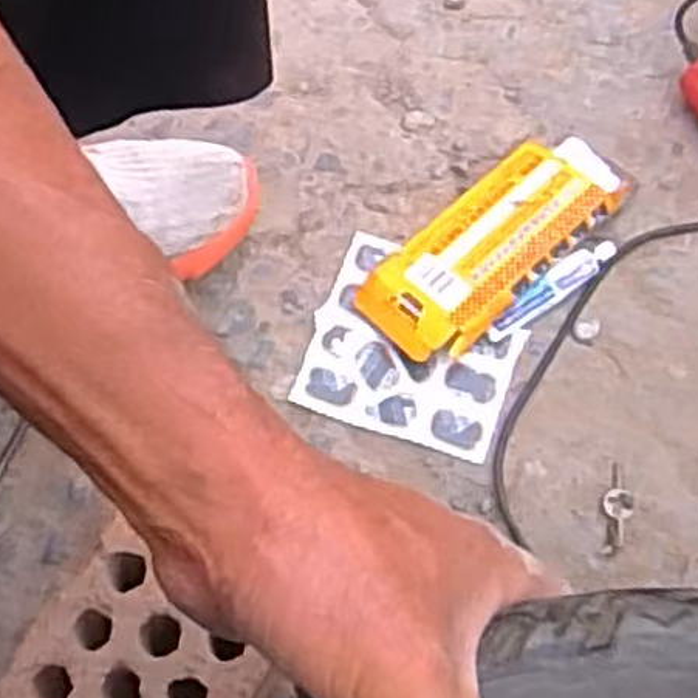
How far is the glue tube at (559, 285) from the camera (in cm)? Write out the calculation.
Edge pixels: (487, 336), (612, 241)
Actual span ≈ 10.0 cm
Span in pixels = √((612 - 487)² + (336 - 241)²) = 157 px
Focal length ≈ 1040 px
Depth = focal length × actual span / span in pixels = 1040 × 10.0 / 157 = 66.2 cm
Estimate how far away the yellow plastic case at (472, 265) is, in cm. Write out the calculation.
Edge pixels: (385, 340), (590, 146)
Actual span ≈ 17.9 cm
Span in pixels = √((590 - 385)² + (340 - 146)²) = 282 px
Depth = focal length × actual span / span in pixels = 1040 × 17.9 / 282 = 66.0 cm
